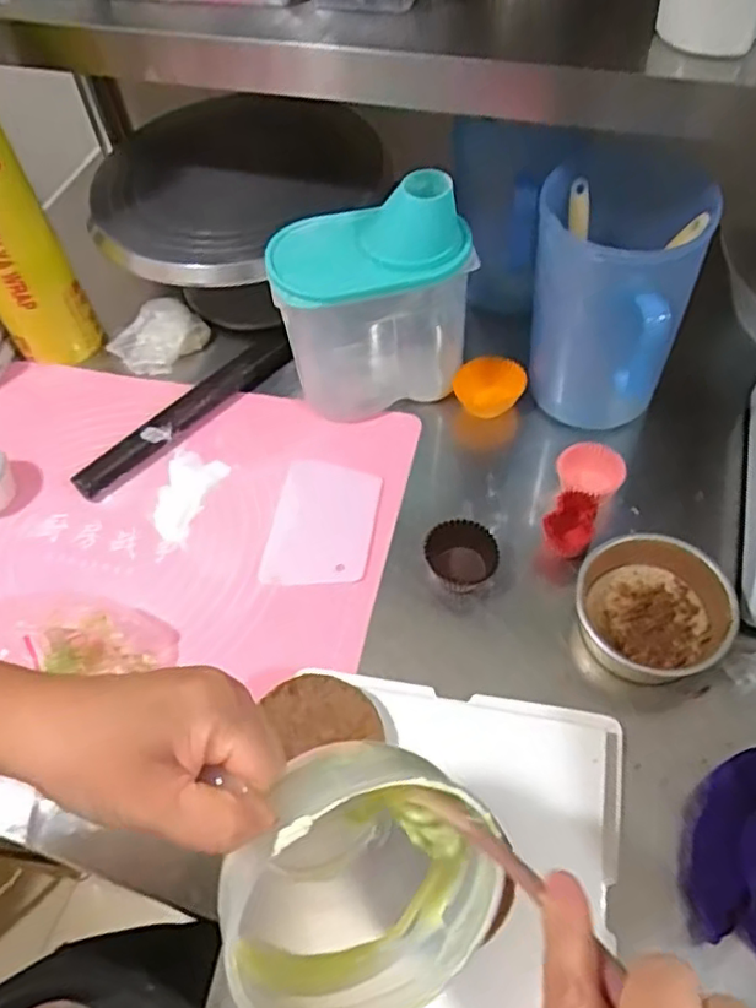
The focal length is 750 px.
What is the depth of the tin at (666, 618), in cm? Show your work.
Endpoints: (575, 609), (738, 609)
True size: about 11.9 cm
Apparent size = 738 - 575 = 163 px
Depth = focal length * true size / apparent size = 750 * 11.9 / 163 = 54.8 cm
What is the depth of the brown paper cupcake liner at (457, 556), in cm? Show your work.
Endpoints: (424, 556), (499, 556)
True size: about 6.0 cm
Apparent size = 499 - 424 = 75 px
Depth = focal length * true size / apparent size = 750 * 6.0 / 75 = 60.0 cm
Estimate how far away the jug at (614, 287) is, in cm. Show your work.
Endpoints: (651, 151), (551, 417)
True size: about 23.4 cm
Apparent size = sqrt((651 - 551)^2 + (417 - 151)^2) = 284 px
Depth = focal length * true size / apparent size = 750 * 23.4 / 284 = 61.8 cm
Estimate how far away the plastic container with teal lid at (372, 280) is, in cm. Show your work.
Endpoints: (356, 209), (418, 403)
True size: about 17.4 cm
Apparent size = sqrt((418 - 356)^2 + (403 - 209)^2) = 204 px
Depth = focal length * true size / apparent size = 750 * 17.4 / 204 = 64.0 cm
